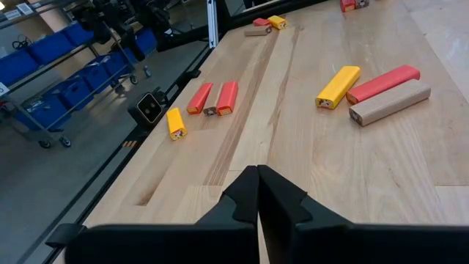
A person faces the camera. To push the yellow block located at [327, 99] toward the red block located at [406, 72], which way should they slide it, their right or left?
left
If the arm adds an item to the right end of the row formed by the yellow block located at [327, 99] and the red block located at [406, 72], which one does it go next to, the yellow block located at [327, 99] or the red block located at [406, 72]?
the red block
